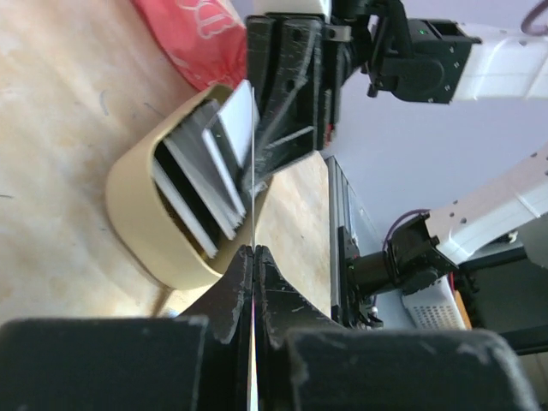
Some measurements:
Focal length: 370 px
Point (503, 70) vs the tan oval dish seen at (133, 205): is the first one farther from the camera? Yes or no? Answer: Yes.
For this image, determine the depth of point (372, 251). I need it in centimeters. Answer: Roughly 81.2 centimeters.
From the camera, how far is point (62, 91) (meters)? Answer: Roughly 0.216 meters.
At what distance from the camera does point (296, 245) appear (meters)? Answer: Roughly 0.463 meters.
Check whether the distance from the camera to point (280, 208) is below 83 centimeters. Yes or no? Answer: Yes.
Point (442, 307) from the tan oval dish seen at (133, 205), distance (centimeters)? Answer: Roughly 81.7 centimeters.
